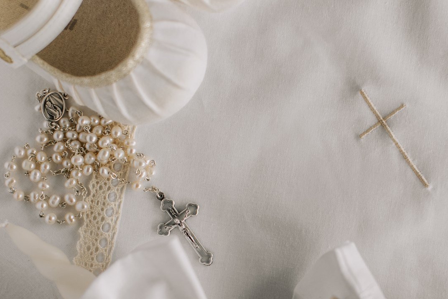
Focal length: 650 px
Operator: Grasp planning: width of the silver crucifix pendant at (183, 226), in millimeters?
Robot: Just about 17 mm.
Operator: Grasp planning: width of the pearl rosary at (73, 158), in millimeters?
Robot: Just about 57 mm.
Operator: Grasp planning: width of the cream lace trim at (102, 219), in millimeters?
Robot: Just about 15 mm.
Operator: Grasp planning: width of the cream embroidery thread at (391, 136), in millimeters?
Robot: Just about 23 mm.
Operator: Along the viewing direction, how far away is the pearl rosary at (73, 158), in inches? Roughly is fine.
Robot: Estimated at 11 in.
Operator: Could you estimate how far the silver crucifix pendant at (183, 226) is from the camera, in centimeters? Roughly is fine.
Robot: I'd say 28 cm.
